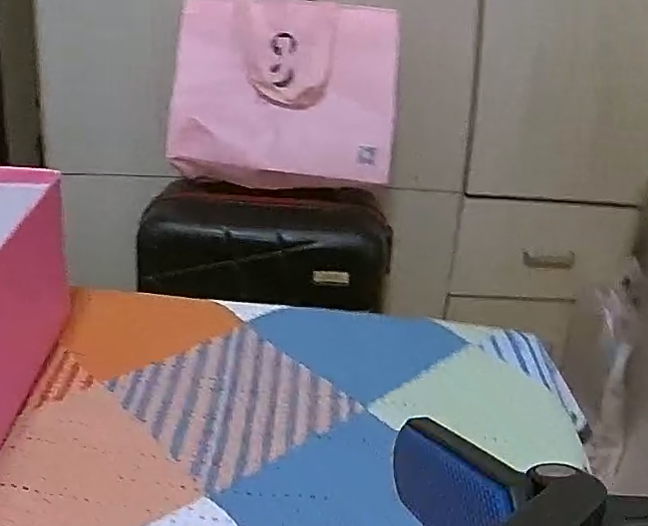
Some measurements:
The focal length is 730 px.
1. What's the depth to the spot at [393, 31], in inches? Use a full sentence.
The spot at [393, 31] appears at a camera distance of 40.6 inches.
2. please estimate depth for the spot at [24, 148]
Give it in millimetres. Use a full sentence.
The camera is separated from the spot at [24, 148] by 1398 millimetres.
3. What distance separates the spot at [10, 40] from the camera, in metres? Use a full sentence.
The estimated depth of the spot at [10, 40] from the camera is 1.307 metres.
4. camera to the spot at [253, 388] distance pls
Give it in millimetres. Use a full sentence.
The spot at [253, 388] appears at a camera distance of 461 millimetres.
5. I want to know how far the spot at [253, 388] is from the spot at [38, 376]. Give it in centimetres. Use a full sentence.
Measured in 3D, the distance from the spot at [253, 388] to the spot at [38, 376] is 13.8 centimetres.
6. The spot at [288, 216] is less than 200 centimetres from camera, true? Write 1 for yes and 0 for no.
1
